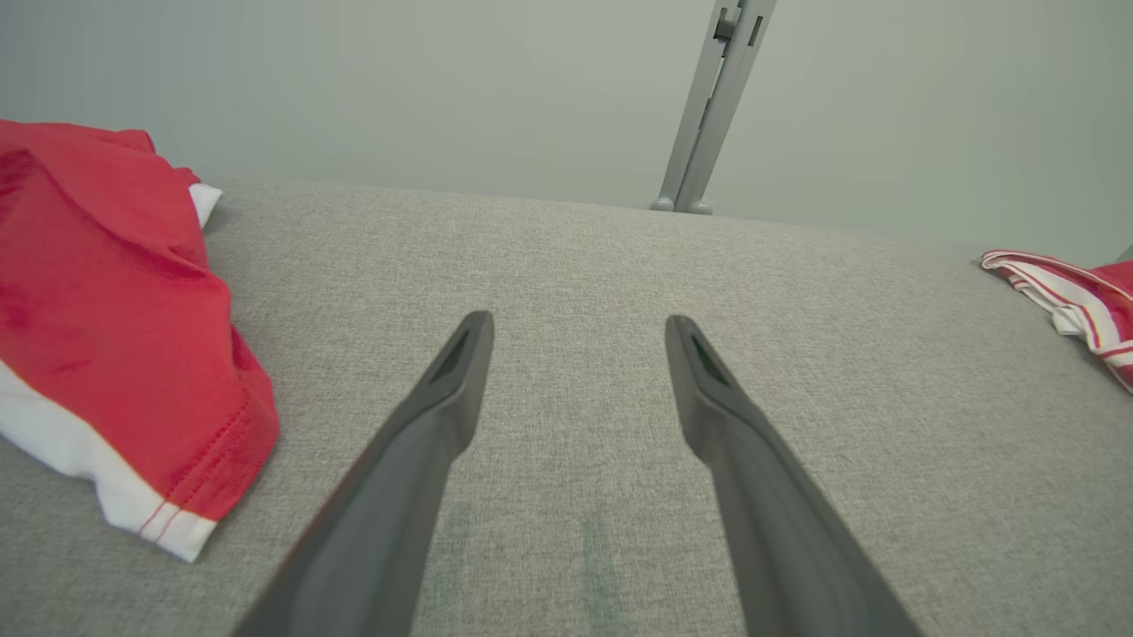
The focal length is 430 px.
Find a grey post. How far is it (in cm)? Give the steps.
Location: (713, 107)
Edges: (688, 97), (735, 111)
Size in the image = sqrt((735 - 688)^2 + (111 - 97)^2) = 49 px
True size: about 7.0 cm
Depth = focal length * true size / size in the image = 430 * 7.0 / 49 = 61.4 cm
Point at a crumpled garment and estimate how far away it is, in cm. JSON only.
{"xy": [115, 336], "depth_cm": 14.9}
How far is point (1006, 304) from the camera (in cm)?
31.8
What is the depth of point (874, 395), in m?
0.21
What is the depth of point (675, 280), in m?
0.27
